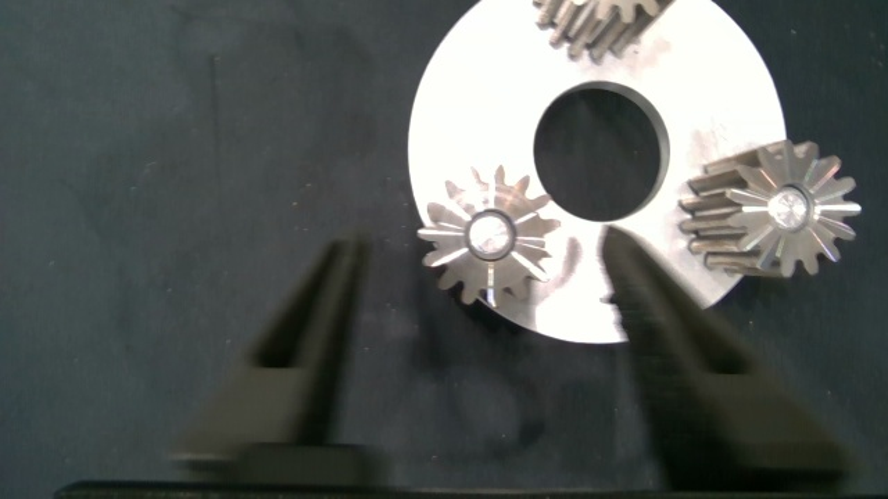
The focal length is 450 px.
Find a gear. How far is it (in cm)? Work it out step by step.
Position in the image: (769, 208)
Endpoints: (771, 144), (771, 275)
Apparent size = 275 - 144 = 131 px
True size ≈ 4.1 cm
Distance from the camera = focal length · true size / apparent size = 450 · 4.1 / 131 = 14.1 cm
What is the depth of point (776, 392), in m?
0.076
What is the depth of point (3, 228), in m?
0.162
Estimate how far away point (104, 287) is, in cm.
16.4
